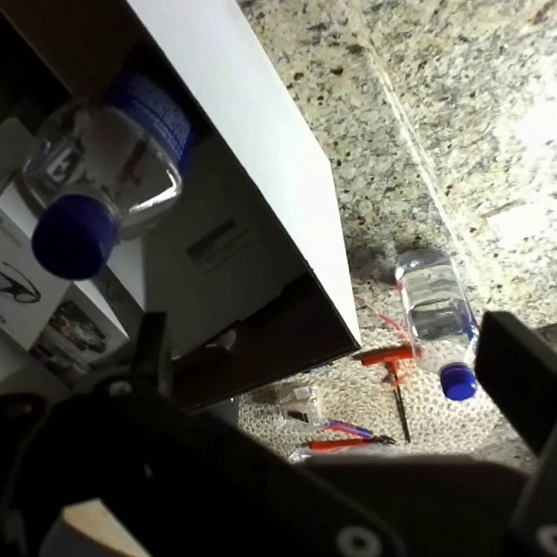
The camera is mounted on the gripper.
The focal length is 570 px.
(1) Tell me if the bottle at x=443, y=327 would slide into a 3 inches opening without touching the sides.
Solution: Yes.
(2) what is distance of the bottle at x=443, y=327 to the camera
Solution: 22.5 inches.
